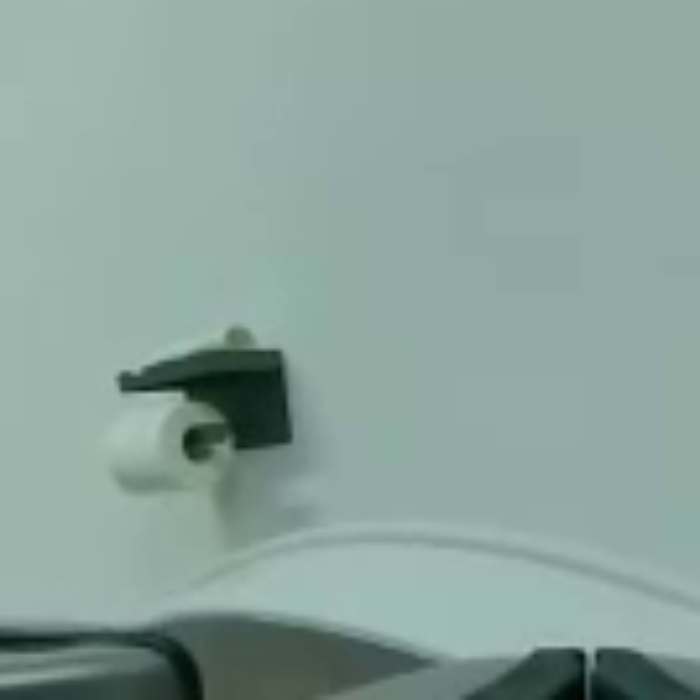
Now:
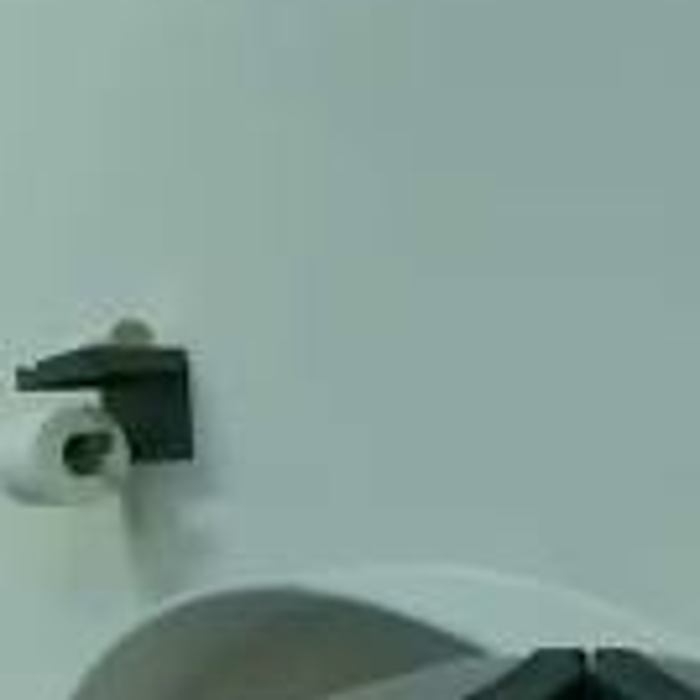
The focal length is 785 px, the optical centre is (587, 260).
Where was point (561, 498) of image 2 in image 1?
[634, 446]
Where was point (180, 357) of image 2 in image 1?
[276, 356]
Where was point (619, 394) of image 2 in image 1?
[677, 366]
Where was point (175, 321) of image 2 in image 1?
[267, 322]
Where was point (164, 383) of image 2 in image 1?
[261, 379]
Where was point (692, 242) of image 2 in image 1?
out of view
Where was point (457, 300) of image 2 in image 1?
[541, 301]
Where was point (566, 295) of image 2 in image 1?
[633, 295]
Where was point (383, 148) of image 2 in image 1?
[469, 183]
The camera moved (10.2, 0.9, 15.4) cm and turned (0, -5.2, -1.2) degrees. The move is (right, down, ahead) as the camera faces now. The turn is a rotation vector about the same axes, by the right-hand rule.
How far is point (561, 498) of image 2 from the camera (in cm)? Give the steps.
Same point in image 1: (634, 446)
Lens distortion: small
Without the rotation = (634, 446) rotated by (0, 5.2, 1.2) degrees = (702, 449)
Shift in x = 702 − 561 = 141 px
Pixels from centre = 702 − 587 = 115 px
Depth = (focal length × move right − pixels from centre × move ahead) / shift = (785 × 10.2 − 115 × 15.4) / 141 = (8007 − 1771) / 141 = 6236 / 141 = 44.2 cm
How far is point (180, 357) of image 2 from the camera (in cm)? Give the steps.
Same point in image 1: (276, 356)
Lens distortion: too large to triangulate
Estimated depth ≈ 63.3 cm
